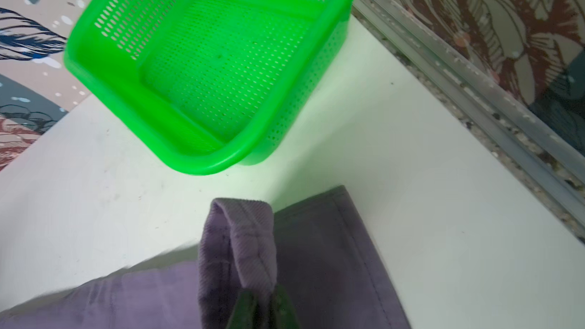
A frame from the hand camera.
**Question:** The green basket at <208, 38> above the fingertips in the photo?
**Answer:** yes

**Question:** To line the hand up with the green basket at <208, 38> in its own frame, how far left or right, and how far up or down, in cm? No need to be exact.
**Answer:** 9cm to the left; 8cm up

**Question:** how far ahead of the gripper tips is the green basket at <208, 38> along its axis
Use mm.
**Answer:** 346mm

